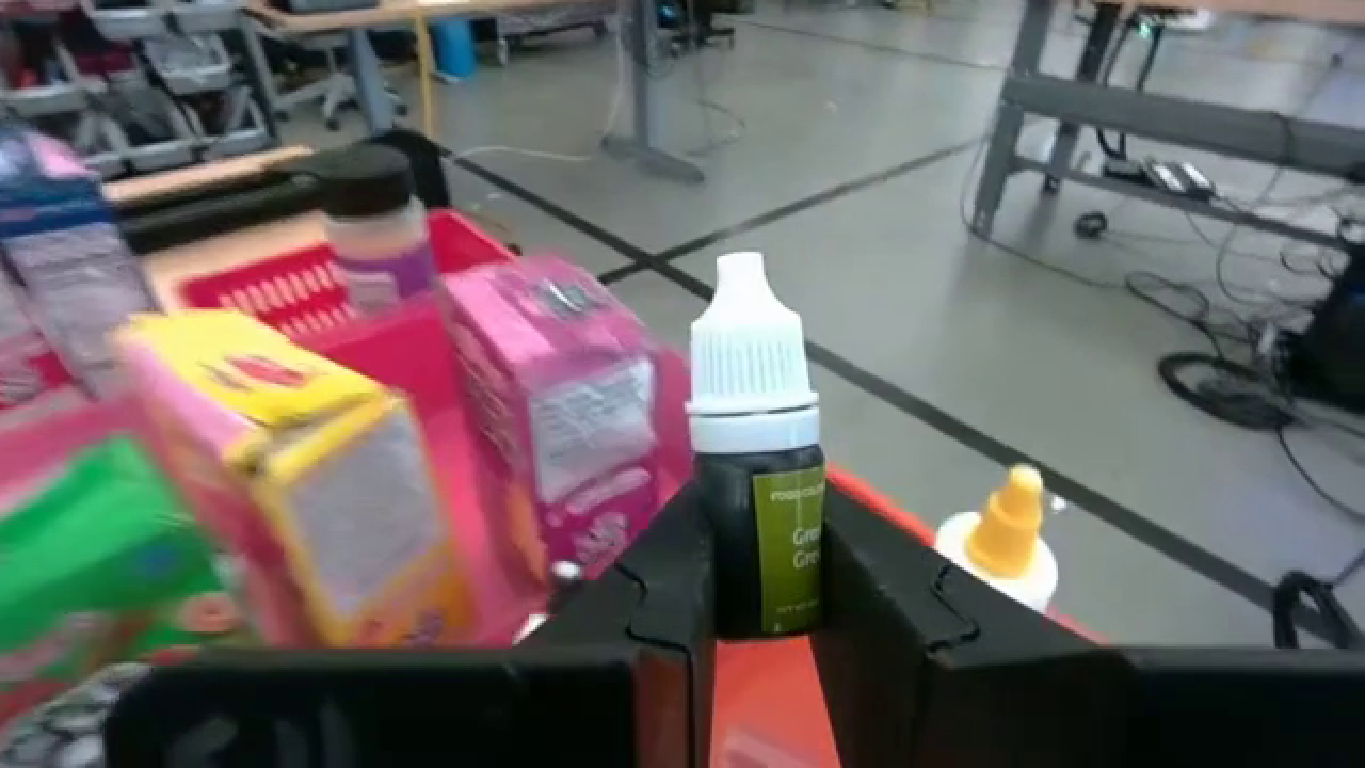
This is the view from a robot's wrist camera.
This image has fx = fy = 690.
In camera coordinates, the purple carton near x=557, y=350 has a depth of 177 mm.
Tip to tip, the small bottle near x=751, y=406 measures about 49 mm.
Width-wise, the small bottle near x=751, y=406 comes in at 16 mm.
